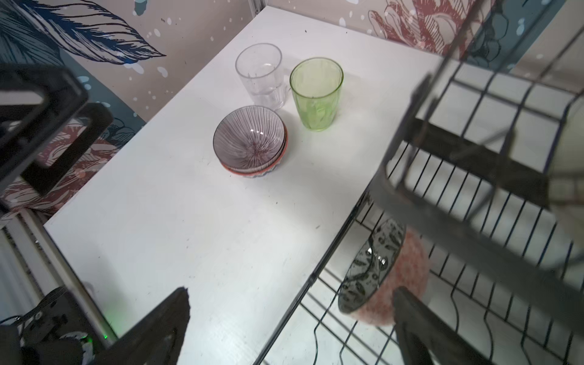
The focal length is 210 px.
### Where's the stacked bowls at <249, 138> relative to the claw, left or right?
Left

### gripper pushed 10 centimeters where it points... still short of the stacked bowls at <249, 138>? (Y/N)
Y

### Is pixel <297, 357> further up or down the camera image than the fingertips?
Down

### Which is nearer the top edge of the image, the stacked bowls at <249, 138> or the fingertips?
The stacked bowls at <249, 138>

